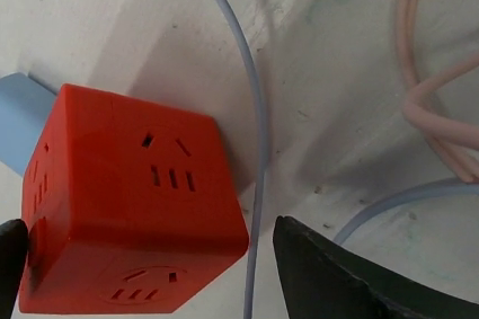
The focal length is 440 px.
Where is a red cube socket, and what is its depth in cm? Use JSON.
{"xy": [132, 213], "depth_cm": 12.1}
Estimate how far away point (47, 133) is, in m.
0.148
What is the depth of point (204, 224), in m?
0.131
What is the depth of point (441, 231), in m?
0.143
